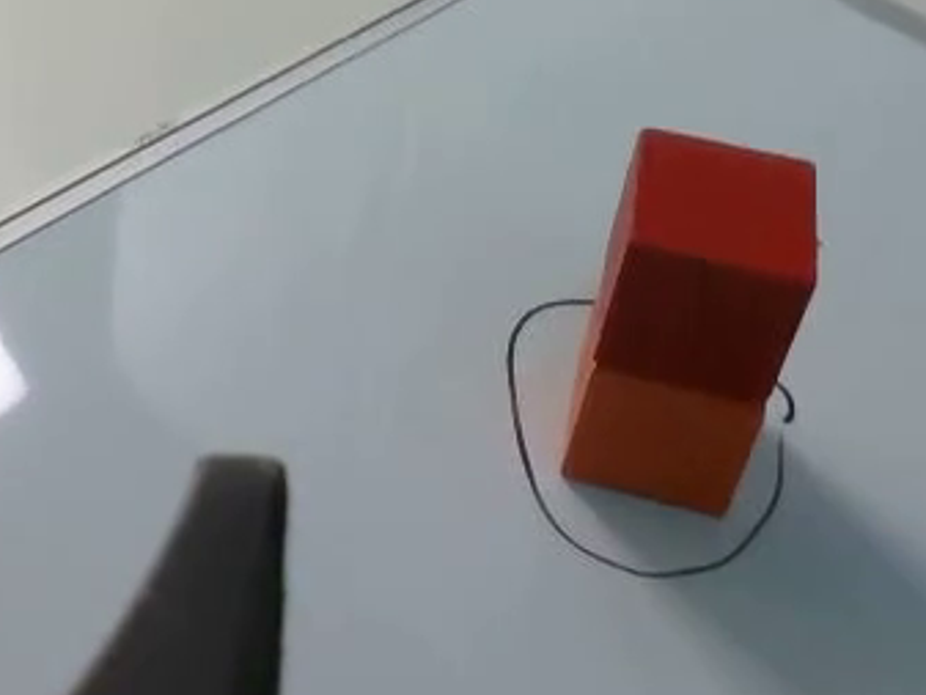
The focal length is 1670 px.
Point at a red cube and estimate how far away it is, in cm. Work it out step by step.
Position in the image: (710, 259)
Endpoints: (685, 385), (738, 150)
Size in the image = √((738 − 685)² + (385 − 150)²) = 241 px
Actual size ≈ 6.8 cm
Depth = focal length × actual size / size in the image = 1670 × 6.8 / 241 = 47.1 cm
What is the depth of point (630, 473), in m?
0.497
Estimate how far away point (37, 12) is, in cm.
68.5
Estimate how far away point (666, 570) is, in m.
0.486
